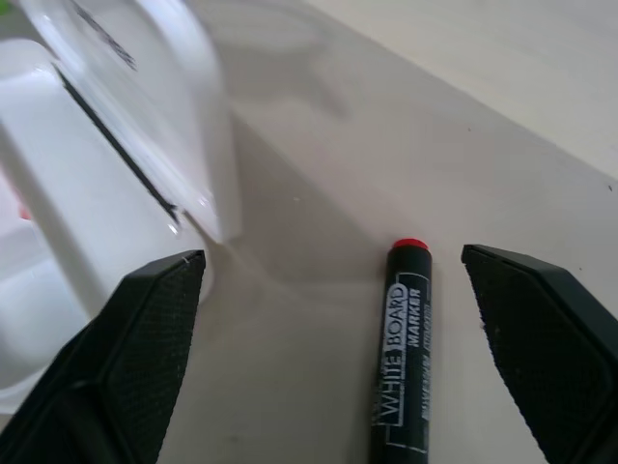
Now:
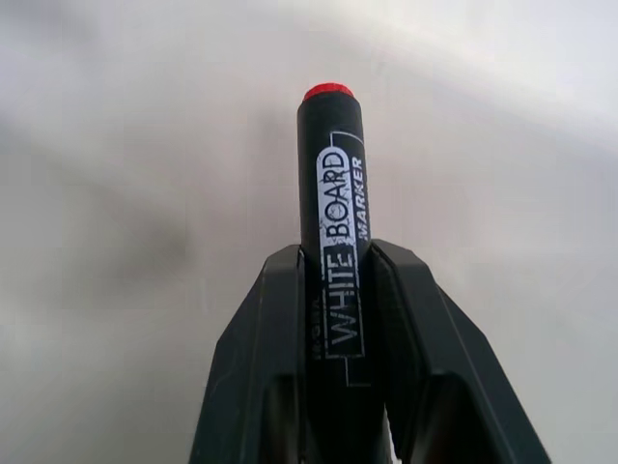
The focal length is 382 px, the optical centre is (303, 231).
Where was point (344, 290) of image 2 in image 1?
moved
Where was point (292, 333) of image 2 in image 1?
on the gripper
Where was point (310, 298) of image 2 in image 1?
on the gripper
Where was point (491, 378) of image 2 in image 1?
on the gripper
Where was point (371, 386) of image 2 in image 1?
on the gripper
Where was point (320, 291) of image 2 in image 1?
on the gripper
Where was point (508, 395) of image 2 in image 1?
on the gripper
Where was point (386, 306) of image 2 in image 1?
on the gripper
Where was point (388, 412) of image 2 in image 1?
on the gripper
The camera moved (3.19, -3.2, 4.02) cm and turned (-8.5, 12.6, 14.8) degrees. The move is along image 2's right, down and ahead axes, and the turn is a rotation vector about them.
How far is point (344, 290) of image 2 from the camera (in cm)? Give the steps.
Same point in image 1: it moved, so can't triangulate
Estimated depth ≈ 7.9 cm
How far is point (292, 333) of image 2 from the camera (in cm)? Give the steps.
Same point in image 1: it moves with the camera, so can't triangulate
Estimated depth ≈ 6.0 cm
